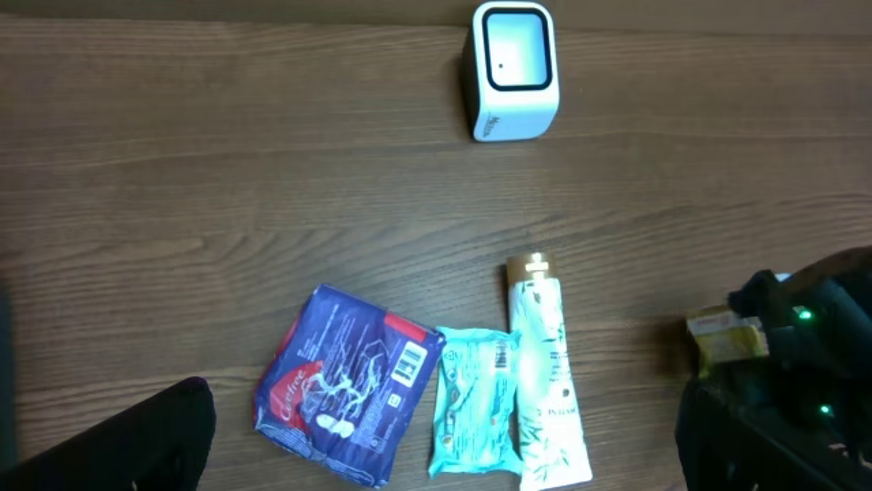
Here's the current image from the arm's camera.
Q1. What move in the plane at right angles to the fingers makes the tool tip face the teal packet at pixel column 473, row 449 head-on in inches?
A1. 1.2 inches to the right, 9.8 inches down

Q2. What distance along the pointing axis separates the jaws from the teal packet at pixel column 473, row 449 in inches?
A2. 7.6 inches

Q3. Tell me how to nudge the arm so it's aiming right at the tube at pixel column 549, row 416. (Unit: inches)
A3. 3.9 inches to the right, 9.2 inches down

